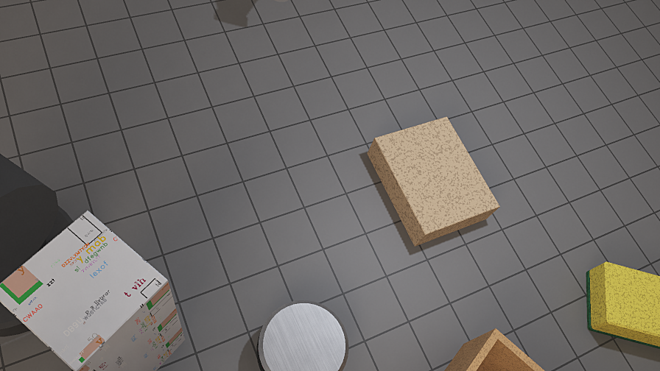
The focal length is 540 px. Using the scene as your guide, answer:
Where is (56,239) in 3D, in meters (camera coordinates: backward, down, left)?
(-0.345, 0.034, 0.174)

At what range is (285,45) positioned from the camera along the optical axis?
2.300ft

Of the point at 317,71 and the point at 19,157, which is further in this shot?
the point at 317,71

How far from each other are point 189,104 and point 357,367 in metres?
0.350

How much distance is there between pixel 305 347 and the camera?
0.500 meters

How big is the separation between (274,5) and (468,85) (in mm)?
282

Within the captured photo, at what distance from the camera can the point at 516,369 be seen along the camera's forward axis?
50.8cm

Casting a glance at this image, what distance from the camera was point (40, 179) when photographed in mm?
562

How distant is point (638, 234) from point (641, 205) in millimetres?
45

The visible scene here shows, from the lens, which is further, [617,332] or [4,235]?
[617,332]

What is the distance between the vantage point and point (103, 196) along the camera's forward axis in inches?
22.29

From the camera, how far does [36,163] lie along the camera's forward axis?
1.870 ft

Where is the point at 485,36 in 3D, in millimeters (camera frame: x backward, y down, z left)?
(-773, -213, -222)

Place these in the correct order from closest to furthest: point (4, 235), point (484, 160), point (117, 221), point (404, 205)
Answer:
1. point (4, 235)
2. point (117, 221)
3. point (404, 205)
4. point (484, 160)

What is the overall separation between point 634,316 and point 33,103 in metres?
0.691

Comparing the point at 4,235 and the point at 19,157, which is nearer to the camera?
the point at 4,235

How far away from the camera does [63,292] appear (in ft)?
1.087

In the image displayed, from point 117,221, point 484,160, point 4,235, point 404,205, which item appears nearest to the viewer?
point 4,235

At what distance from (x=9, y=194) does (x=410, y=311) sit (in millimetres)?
386

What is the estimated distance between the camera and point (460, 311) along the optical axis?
579 mm

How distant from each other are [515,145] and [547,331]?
0.236 metres

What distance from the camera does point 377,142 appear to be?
61.4 centimetres

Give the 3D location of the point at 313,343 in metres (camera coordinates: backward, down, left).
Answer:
(-0.502, 0.147, 0.015)
